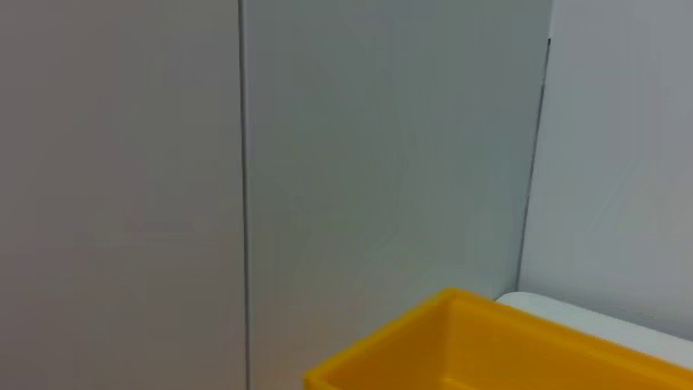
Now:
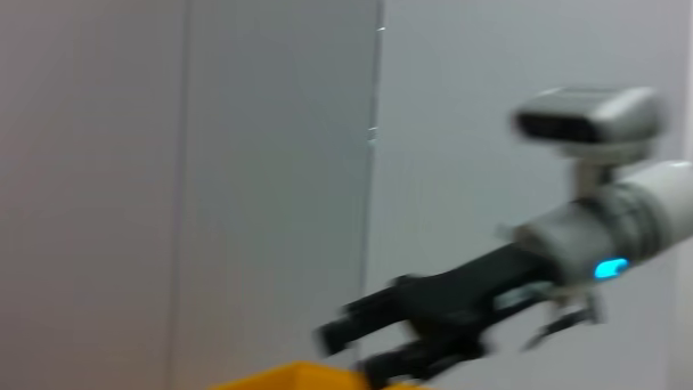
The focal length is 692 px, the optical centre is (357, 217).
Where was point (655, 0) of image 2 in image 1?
out of view
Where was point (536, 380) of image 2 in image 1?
out of view
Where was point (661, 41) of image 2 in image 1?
out of view
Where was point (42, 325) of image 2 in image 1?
out of view
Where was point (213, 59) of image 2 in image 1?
out of view
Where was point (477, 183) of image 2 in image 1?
out of view
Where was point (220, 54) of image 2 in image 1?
out of view
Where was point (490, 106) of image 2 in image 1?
out of view
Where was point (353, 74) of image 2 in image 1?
out of view
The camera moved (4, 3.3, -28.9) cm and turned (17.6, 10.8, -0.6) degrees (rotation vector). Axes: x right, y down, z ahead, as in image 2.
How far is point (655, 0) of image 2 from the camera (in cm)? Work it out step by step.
Same point in image 1: out of view, so can't triangulate
Depth by eye ~ 84.5 cm
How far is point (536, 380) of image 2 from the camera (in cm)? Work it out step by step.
Same point in image 1: out of view, so can't triangulate
Depth by eye ~ 90.6 cm
